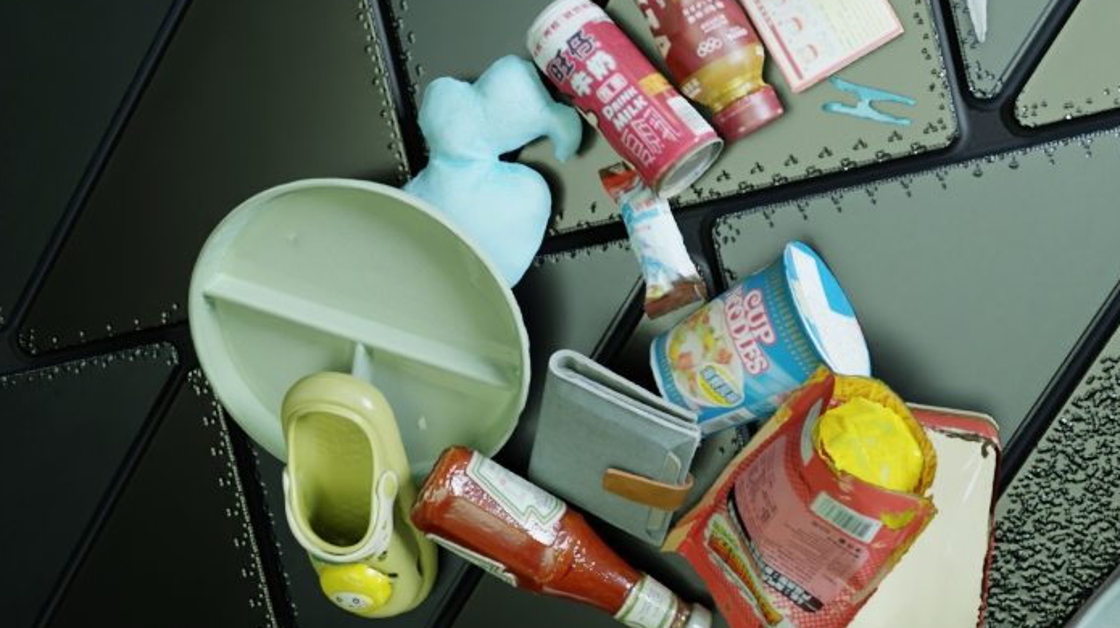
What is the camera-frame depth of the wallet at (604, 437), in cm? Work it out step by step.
Edges: (539, 409), (688, 488)
True span across the view ≈ 10.5 cm
Span in the image = √((688 − 539)² + (488 − 409)²) = 169 px
Focal length ≈ 1480 px
Distance = focal length × true span ÷ span in the image = 1480 × 10.5 ÷ 169 = 92.0 cm
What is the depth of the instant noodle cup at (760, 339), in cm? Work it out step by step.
Edges: (654, 380), (849, 301)
True span across the view ≈ 12.8 cm
Span in the image = √((849 − 654)² + (380 − 301)²) = 210 px
Distance = focal length × true span ÷ span in the image = 1480 × 12.8 ÷ 210 = 90.2 cm
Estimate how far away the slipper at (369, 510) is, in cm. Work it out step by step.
Edges: (311, 374), (388, 617)
True span across the view ≈ 16.4 cm
Span in the image = √((388 − 311)² + (617 − 374)²) = 255 px
Distance = focal length × true span ÷ span in the image = 1480 × 16.4 ÷ 255 = 95.2 cm
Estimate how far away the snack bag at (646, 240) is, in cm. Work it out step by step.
Edges: (624, 162), (675, 313)
True span across the view ≈ 10.1 cm
Span in the image = √((675 − 624)² + (313 − 162)²) = 159 px
Distance = focal length × true span ÷ span in the image = 1480 × 10.1 ÷ 159 = 94.0 cm
